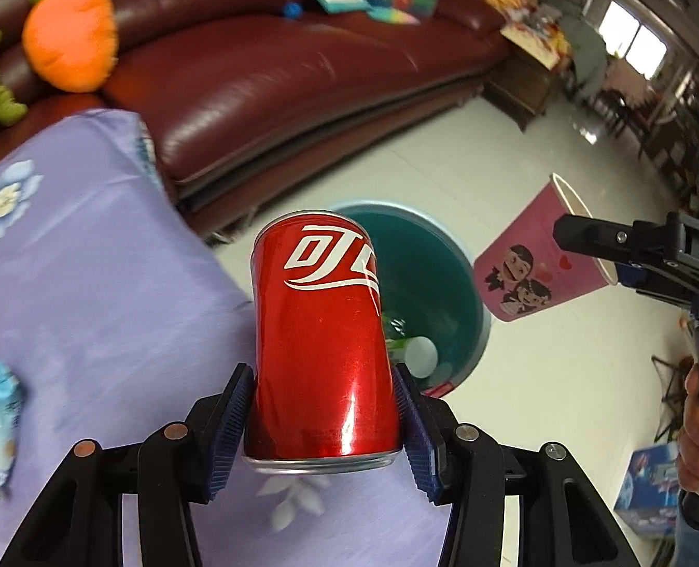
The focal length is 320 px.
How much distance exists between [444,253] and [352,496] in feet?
0.97

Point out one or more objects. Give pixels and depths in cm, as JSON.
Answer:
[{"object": "teal bin", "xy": [453, 288], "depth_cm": 38.4}, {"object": "purple cloth", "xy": [85, 277], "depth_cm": 18.9}, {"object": "red can", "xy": [321, 339], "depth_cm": 9.5}]

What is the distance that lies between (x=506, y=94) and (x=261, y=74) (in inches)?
62.20

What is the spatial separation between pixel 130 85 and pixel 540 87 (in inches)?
69.84

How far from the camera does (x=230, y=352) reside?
0.20m

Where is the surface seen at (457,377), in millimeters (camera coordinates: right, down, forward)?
(104, 88, 283)

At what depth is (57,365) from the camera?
154 mm

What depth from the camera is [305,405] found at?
8.6 centimetres

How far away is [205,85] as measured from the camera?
1.490 ft

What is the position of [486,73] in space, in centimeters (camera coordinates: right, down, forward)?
(71.1, -104.5, 123.0)

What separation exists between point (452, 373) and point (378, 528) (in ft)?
0.59

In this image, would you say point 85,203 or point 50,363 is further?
point 85,203

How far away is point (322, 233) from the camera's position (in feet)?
0.38

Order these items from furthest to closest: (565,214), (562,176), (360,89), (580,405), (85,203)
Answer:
(562,176)
(580,405)
(360,89)
(85,203)
(565,214)

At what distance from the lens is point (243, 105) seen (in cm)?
46.8

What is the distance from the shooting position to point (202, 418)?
0.245 ft

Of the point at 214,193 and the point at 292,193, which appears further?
the point at 292,193

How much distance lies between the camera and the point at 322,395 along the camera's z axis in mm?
87
